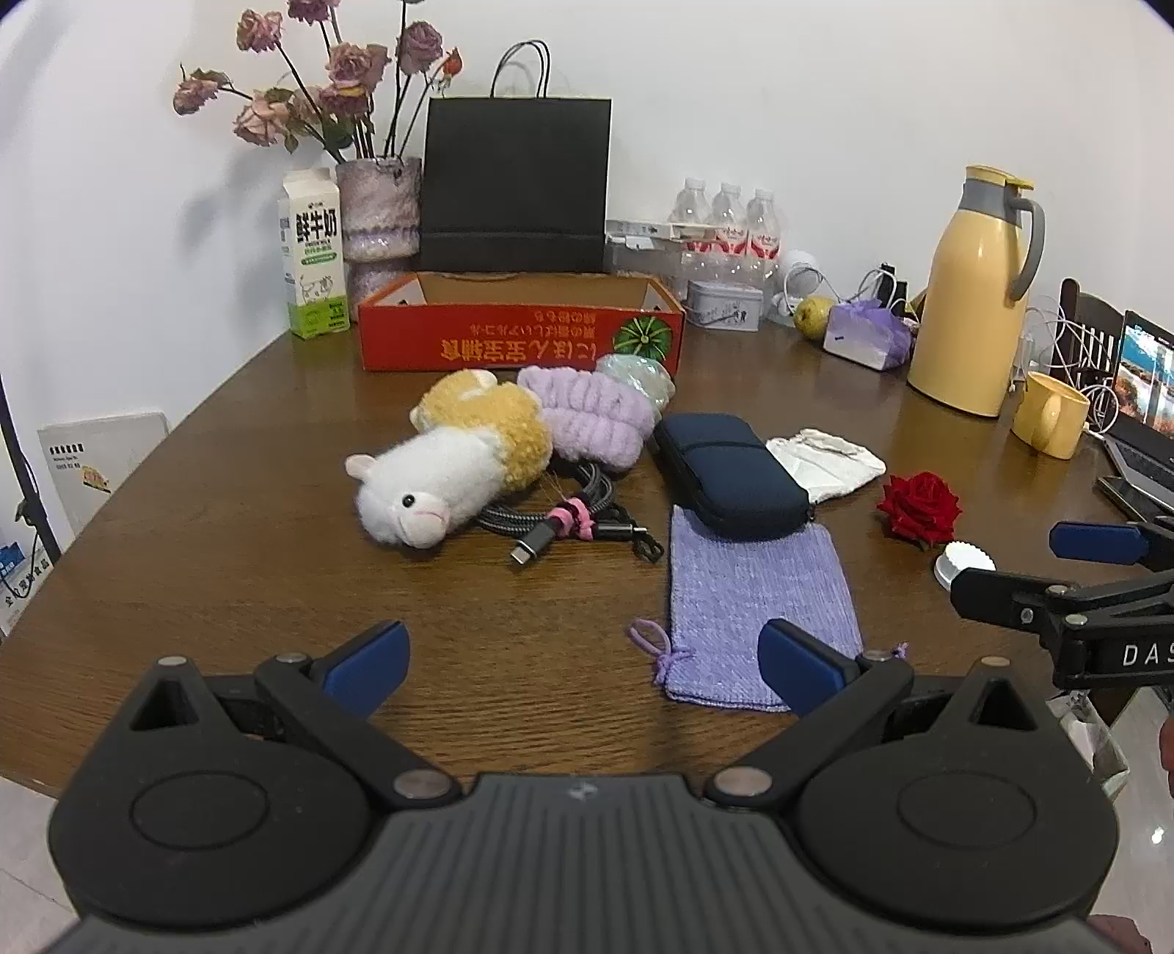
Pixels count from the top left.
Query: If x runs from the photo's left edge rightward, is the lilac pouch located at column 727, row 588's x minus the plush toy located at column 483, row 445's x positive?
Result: yes
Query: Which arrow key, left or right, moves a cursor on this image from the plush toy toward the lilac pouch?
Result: right
